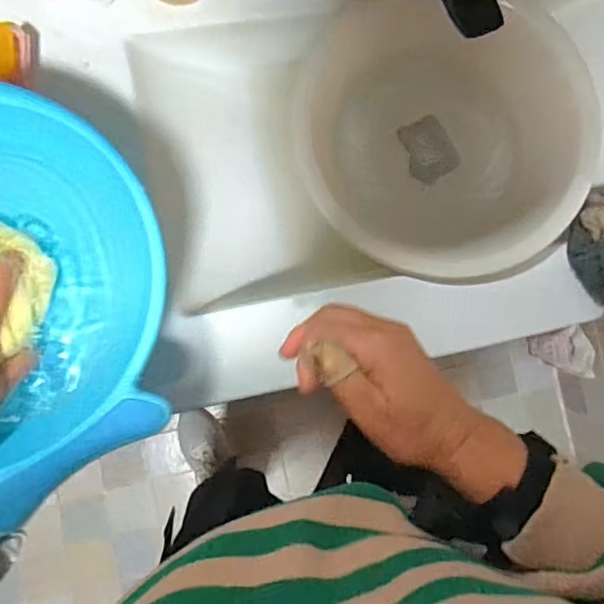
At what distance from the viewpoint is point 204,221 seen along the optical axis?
53.2 centimetres

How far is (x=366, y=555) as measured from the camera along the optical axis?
13.18 inches

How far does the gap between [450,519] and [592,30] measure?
1.776 ft

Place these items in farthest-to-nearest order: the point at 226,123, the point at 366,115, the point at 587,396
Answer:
1. the point at 587,396
2. the point at 366,115
3. the point at 226,123

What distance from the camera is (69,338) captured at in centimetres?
48.0

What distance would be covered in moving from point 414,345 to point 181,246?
25.4 cm

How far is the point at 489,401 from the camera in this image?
1.35m

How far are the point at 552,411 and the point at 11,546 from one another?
3.912ft

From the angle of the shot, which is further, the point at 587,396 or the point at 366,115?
the point at 587,396

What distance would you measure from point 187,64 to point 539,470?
1.447ft

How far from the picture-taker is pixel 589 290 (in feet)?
1.77

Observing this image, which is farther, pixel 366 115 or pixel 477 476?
pixel 366 115

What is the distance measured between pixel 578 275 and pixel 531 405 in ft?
3.04

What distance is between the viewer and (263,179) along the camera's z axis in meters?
0.55

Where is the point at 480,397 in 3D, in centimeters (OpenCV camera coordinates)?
(42.7, 22.2, 133.3)

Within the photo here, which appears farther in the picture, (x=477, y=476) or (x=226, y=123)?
(x=226, y=123)

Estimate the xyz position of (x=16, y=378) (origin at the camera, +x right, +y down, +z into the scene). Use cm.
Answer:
(-22.0, 5.7, 45.2)

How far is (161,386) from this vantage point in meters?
0.50

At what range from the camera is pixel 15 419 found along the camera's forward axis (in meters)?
0.45

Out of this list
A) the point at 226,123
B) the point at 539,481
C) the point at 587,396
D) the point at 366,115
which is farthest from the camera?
the point at 587,396

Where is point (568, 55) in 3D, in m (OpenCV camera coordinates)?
(0.265, -0.246, 0.532)

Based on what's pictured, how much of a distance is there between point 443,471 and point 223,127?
365mm

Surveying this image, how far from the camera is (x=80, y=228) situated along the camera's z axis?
478 millimetres
